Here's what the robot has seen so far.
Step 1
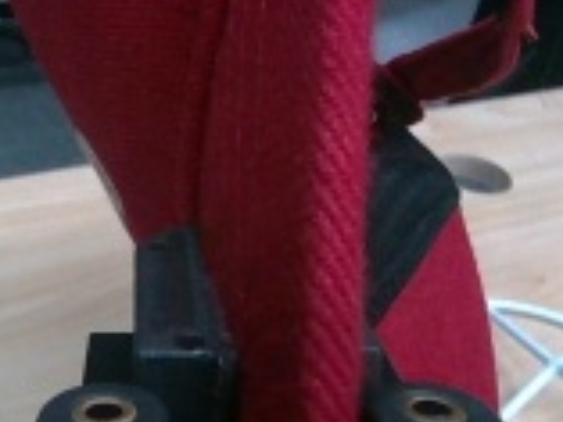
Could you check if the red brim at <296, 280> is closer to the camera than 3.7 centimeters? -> No
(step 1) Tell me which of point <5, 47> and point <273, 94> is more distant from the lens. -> point <5, 47>
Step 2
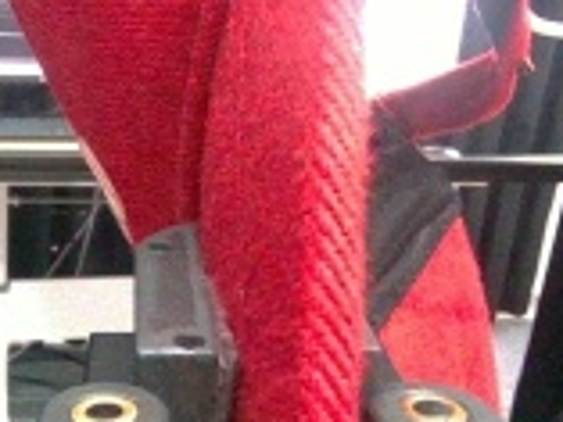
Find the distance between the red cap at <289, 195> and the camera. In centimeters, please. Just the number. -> 8.0
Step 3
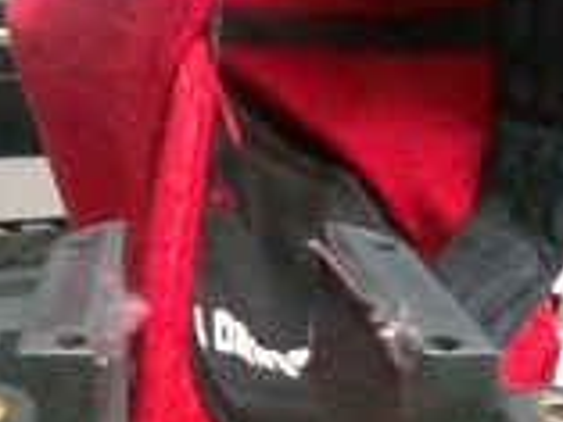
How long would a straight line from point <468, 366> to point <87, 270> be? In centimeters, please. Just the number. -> 4.5
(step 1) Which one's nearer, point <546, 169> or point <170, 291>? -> point <170, 291>
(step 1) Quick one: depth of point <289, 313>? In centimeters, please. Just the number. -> 8.0
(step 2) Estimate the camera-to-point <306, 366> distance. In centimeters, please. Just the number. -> 7.6
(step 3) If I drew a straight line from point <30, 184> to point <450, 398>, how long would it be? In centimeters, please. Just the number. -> 160.1
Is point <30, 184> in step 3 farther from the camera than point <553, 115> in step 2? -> No
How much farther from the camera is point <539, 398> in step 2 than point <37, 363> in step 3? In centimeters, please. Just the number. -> 155.3
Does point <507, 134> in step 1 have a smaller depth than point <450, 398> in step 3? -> No
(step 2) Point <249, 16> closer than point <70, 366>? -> Yes
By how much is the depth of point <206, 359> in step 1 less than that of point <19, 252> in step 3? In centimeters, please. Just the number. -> 195.4
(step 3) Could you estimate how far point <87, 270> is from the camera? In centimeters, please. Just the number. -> 9.4
